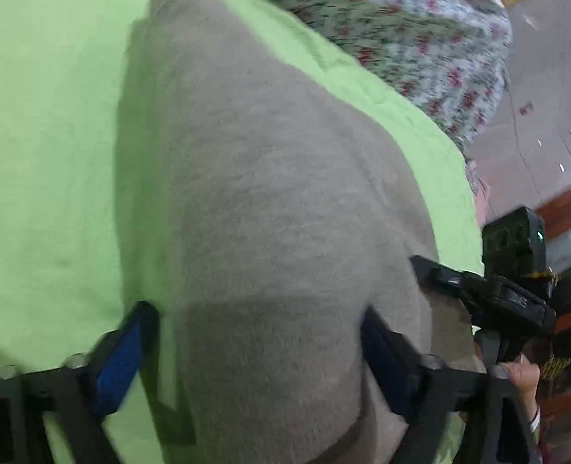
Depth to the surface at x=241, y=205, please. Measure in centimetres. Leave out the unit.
9.4
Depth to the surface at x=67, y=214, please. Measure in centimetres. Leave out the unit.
8.9
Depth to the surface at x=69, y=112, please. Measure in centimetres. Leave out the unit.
10.4
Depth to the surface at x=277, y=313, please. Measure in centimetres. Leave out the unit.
8.7
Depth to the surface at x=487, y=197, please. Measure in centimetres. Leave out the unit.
152.8
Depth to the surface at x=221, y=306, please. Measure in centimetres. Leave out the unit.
8.5
